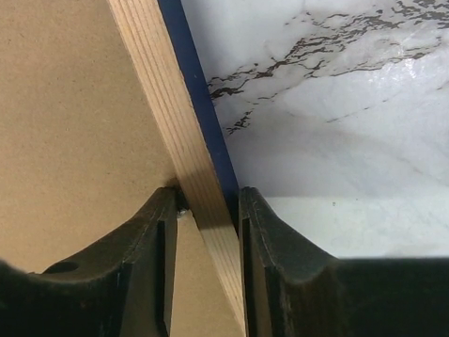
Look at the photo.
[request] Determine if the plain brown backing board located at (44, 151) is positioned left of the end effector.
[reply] yep
